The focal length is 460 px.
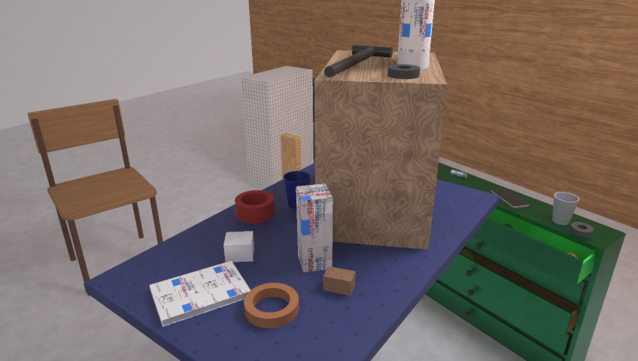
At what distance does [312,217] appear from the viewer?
99.5 centimetres

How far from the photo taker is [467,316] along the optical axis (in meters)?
2.042

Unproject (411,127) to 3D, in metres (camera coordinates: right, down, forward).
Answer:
(0.203, -0.117, 1.011)

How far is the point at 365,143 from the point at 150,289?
1.873ft

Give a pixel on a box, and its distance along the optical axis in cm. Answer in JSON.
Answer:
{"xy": [314, 227], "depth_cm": 100.6}

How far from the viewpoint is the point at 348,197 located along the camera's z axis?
3.636 ft

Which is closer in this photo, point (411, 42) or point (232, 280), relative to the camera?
point (232, 280)

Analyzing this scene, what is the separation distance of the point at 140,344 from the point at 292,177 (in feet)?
3.907

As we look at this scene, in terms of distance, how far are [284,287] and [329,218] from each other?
177 mm

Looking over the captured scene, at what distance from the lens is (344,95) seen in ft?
3.298

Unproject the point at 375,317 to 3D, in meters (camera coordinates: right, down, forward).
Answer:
(0.112, 0.273, 0.917)

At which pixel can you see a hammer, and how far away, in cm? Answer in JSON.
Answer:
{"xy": [357, 58], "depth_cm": 113.6}

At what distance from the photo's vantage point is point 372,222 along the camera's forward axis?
1.126m

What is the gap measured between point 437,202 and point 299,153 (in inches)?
54.97

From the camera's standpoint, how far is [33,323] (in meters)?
2.109

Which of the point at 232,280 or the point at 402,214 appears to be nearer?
the point at 232,280

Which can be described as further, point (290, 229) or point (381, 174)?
point (290, 229)

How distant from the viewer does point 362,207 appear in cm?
111.3

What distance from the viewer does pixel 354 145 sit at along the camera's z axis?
1.050m
